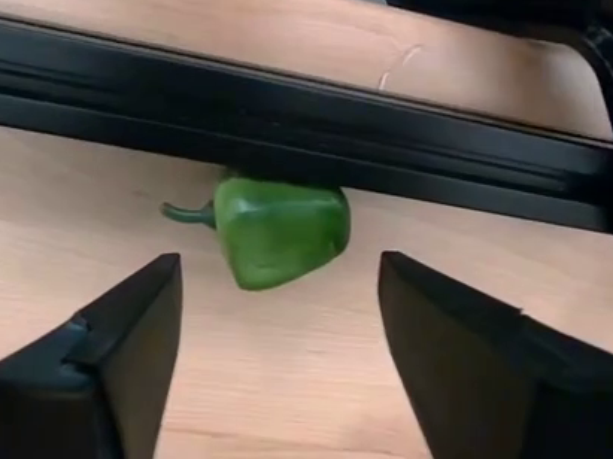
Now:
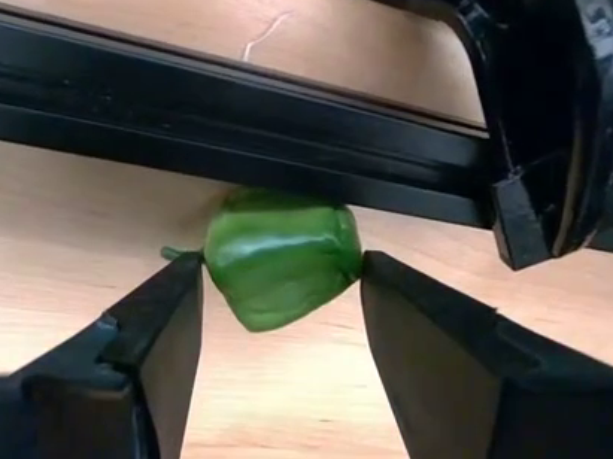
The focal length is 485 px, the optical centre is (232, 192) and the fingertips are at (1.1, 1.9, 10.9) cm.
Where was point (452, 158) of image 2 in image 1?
[580, 168]
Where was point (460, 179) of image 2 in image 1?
[588, 187]
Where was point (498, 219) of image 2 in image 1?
out of view
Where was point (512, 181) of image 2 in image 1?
out of view
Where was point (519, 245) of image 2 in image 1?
out of view
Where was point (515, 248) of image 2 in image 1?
out of view
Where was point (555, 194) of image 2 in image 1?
out of view
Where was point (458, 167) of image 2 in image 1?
[586, 176]
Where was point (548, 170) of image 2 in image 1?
out of view
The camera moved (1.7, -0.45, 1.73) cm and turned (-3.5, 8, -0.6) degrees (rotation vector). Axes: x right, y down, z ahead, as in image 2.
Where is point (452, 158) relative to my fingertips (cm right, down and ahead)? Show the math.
Match in image 1: (580, 168)
Lens distortion: small
With the camera's turn undone = (580, 168) rotated by (3.5, -8, 0.6) degrees = (488, 144)
Parallax in x = 488 - 452 = 36 px
Pixels from centre = 488 - 232 = 256 px
Depth = (focal length * move right - pixels from centre * move ahead) / parallax = (485 * 1.7 - 256 * 1.73) / 36 = (824.5 - 442.88) / 36 = 381.62 / 36 = 10.6 cm
Right of the camera = (x - centre x) * depth / focal length = (452 - 232) * 10.6 / 485 = 4.8 cm
Down from the camera = (y - centre y) * depth / focal length = (158 - 192) * 10.6 / 485 = -0.7 cm
From the fingertips = (right, down, depth) - fingertips = (4.8, -0.7, 10.6) - (1.1, 1.9, 10.9) = (3.7, -2.6, -0.3) cm
Between the fingers? no
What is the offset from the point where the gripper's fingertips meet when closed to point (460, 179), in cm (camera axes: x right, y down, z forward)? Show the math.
Match in image 1: (588, 187)
Lens distortion: small, but the shift is too small to rely on once the turn is undone
Depth by eye ~ 10.3 cm
Right of the camera = (x - centre x) * depth / focal length = (460 - 232) * 10.3 / 485 = 4.8 cm
Down from the camera = (y - centre y) * depth / focal length = (179 - 192) * 10.3 / 485 = -0.3 cm
From the fingertips = (right, down, depth) - fingertips = (4.8, -0.3, 10.3) - (1.1, 1.9, 10.9) = (3.7, -2.2, -0.6) cm
Between the fingers? no
